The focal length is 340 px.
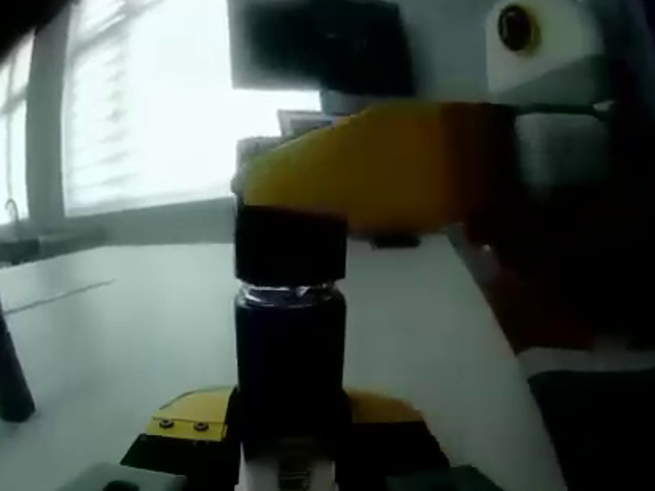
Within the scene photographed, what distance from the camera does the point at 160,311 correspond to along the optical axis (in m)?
0.350

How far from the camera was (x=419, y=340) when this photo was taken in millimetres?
253

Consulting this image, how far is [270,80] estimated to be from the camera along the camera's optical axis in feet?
2.854

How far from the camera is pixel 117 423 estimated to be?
0.143m

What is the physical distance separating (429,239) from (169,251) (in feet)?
2.215

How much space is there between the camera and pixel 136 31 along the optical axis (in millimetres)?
1419

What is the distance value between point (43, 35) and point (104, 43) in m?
1.068

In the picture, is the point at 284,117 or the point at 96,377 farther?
the point at 284,117

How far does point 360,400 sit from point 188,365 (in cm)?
17.2

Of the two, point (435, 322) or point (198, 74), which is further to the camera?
point (198, 74)

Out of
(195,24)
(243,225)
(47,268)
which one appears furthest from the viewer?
(195,24)

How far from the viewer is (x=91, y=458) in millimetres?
110

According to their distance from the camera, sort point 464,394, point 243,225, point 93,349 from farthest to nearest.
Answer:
point 93,349 > point 464,394 > point 243,225

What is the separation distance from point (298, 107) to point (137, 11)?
1280mm

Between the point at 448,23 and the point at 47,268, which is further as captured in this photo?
the point at 448,23

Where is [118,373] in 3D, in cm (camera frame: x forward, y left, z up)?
(19.9, 14.9, -9.7)

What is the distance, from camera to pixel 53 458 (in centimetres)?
10.0

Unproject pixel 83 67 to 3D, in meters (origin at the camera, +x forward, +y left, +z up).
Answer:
(1.546, 1.542, 1.190)

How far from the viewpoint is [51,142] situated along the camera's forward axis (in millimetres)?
1694

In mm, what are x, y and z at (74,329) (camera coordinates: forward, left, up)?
(280, 269, -94)

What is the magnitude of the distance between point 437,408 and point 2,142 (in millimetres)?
3639

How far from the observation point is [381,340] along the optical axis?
25.9 cm

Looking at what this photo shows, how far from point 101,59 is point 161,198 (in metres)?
1.084
